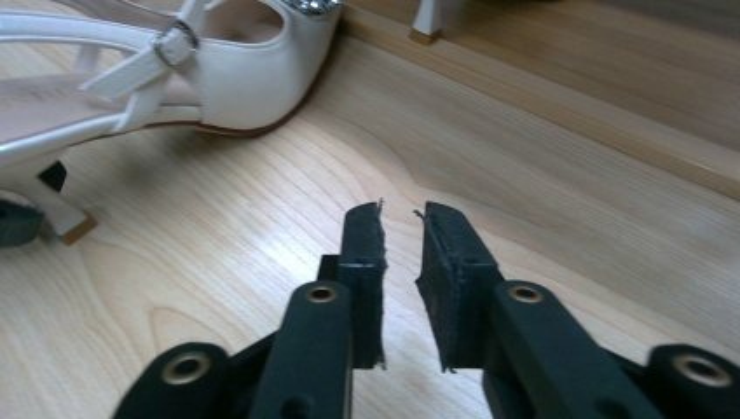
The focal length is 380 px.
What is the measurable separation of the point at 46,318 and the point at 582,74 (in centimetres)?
29.4

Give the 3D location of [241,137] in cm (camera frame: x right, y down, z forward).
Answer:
(-6.9, -3.9, 20.6)

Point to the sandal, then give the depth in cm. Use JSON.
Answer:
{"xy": [236, 89], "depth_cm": 18.7}

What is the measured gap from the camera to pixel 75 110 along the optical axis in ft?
0.500

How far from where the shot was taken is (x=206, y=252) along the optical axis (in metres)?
0.164

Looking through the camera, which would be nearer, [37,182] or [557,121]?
[37,182]

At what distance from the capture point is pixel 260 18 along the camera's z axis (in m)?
0.206

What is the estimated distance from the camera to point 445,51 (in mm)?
234

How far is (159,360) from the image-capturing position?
0.185ft

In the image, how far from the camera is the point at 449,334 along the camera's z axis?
7.8 cm

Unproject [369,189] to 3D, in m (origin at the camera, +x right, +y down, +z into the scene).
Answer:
(0.000, -0.009, 0.182)

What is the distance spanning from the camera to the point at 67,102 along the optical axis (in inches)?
6.10

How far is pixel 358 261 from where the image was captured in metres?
0.076

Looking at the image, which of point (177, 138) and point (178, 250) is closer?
point (178, 250)

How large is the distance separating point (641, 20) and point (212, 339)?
326 mm

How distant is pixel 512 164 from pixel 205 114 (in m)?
0.154

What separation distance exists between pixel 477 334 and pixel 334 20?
0.212 m

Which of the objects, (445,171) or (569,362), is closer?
(569,362)
